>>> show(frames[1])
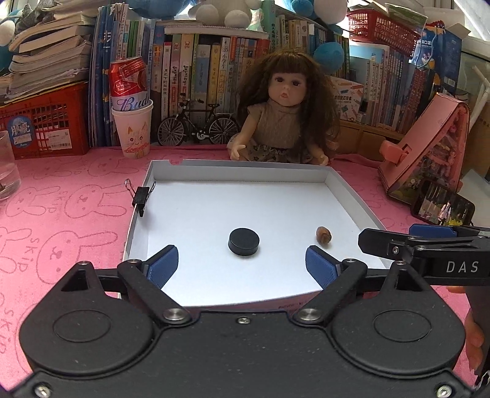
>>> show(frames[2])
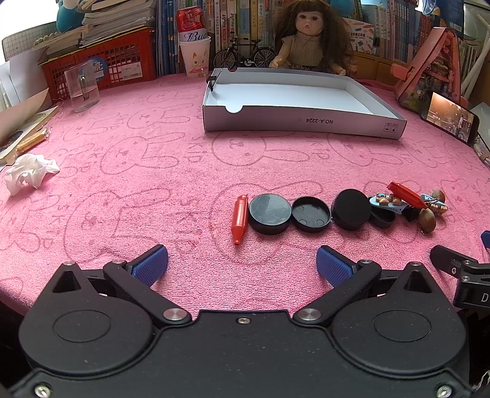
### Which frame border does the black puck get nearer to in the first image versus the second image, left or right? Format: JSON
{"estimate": "left"}

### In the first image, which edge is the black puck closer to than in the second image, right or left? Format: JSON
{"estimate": "left"}

